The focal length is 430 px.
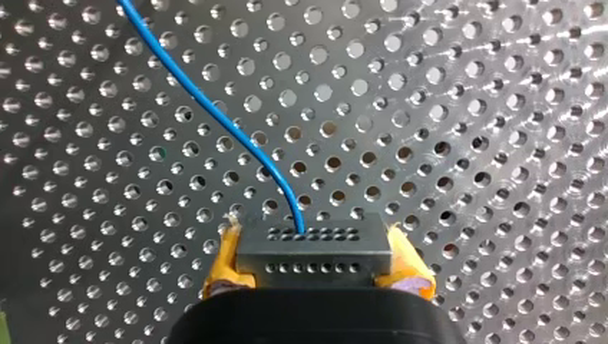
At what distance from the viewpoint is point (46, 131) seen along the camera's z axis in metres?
0.26

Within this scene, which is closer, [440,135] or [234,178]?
[440,135]

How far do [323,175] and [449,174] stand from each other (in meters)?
0.07

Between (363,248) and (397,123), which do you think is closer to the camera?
(363,248)

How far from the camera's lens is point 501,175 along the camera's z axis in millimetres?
241

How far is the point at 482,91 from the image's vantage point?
23.2 centimetres

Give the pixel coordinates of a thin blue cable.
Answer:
[215, 113]

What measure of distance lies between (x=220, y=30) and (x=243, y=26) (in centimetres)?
1.3

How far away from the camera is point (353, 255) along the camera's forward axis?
12.0cm

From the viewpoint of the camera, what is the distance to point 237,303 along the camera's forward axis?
94 millimetres

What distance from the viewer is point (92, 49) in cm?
24.2

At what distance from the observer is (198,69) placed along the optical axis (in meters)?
0.24

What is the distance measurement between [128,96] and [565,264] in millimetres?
268

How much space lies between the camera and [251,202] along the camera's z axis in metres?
0.26

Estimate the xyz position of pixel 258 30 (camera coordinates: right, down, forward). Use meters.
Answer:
(-0.025, -0.083, 0.233)

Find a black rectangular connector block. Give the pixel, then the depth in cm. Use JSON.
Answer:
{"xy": [316, 248], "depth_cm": 12.4}

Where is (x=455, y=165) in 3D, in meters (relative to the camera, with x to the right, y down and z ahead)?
(0.083, -0.010, 0.242)

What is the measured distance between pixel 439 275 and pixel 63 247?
0.23 meters
